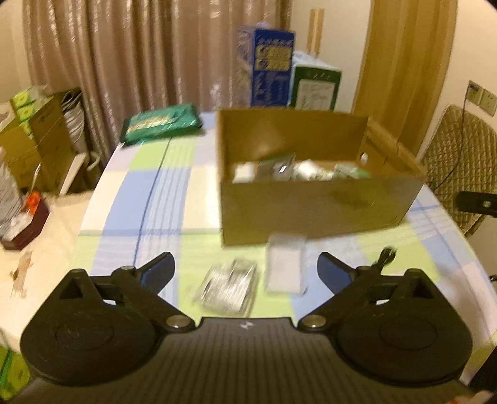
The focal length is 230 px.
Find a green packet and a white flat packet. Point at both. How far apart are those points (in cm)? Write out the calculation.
Green packet: at (161, 123), depth ≈ 52.9 cm
White flat packet: at (286, 264), depth ≈ 32.5 cm
Gap across the image ≈ 38.9 cm
Depth gap = 52.9 − 32.5 = 20.4 cm
Total distance = √(gap across the image² + depth gap²) = √(38.9² + 20.4²) = 43.9 cm
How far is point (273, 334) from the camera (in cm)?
5.5
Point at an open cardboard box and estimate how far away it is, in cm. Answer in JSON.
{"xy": [311, 208], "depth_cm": 30.0}
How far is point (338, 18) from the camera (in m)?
0.653
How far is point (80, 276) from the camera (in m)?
0.073
